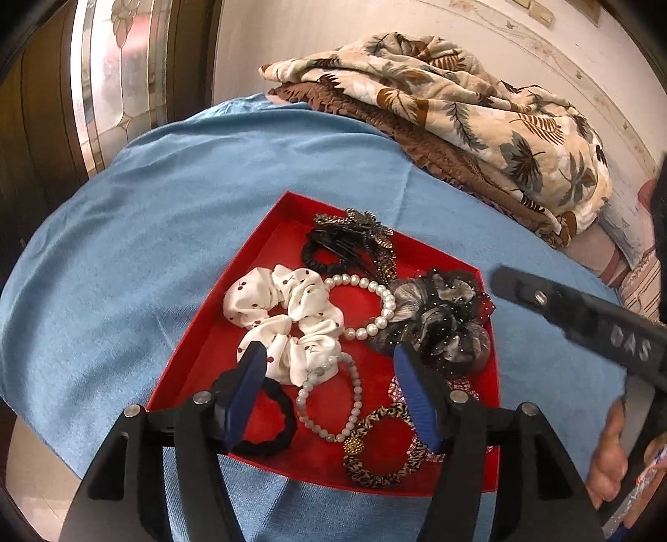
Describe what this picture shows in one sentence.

A gripper is held over a red tray of scrunchies, hair ties and beaded bands on a blue cloth, with a leaf-print blanket behind it.

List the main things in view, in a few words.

Tray, scrunchies, beaded bands, blue cloth, patterned blanket, gripper, hand

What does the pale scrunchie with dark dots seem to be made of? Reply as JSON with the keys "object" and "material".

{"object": "scrunchie", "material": "satin-like fabric"}

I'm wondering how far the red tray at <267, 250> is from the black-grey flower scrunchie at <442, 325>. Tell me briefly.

My estimate is 166 mm.

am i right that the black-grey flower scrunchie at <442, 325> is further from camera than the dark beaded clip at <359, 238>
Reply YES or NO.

NO.

